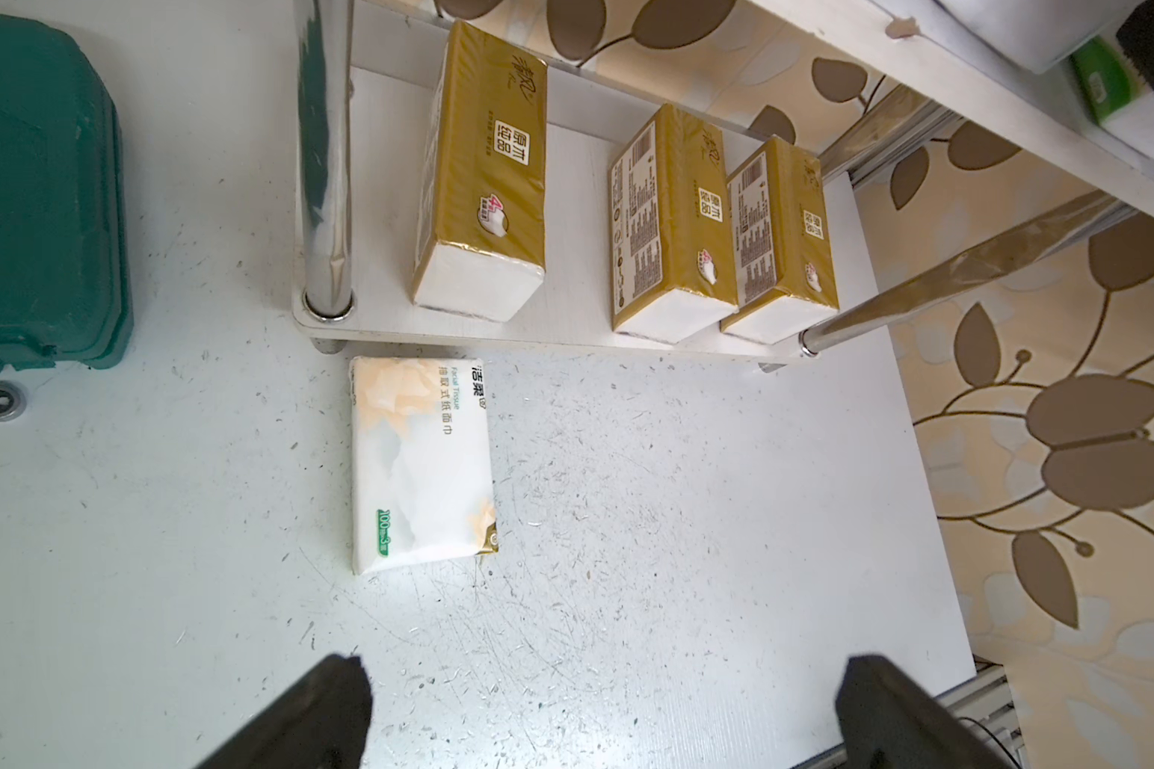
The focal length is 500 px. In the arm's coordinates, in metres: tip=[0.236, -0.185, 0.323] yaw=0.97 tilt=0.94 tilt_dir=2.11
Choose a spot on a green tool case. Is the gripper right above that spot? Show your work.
Green tool case: pixel (28, 94)
Spot straight below the gripper: (385, 618)
Gap right in the picture ≈ -0.232 m
Gap up in the picture ≈ 0.261 m
Picture right, in the arm's axes = (cos(yaw), sin(yaw)) = (cos(0.97), sin(0.97)) = (0.565, 0.825)
Picture up, in the arm's axes = (-sin(yaw), cos(yaw)) = (-0.825, 0.565)
Move = gap right × picture right + gap up × picture up = -0.232 × (0.565, 0.825) + 0.261 × (-0.825, 0.565) = (-0.346, -0.044) m
New position = tip + move = (0.236, -0.185) + (-0.346, -0.044) = (-0.110, -0.229) m
Length of the move = √((-0.346)² + (-0.044)²) = 0.349 m
Lined up (within 0.02 m)? 0.349 ≥ 0.02, so no
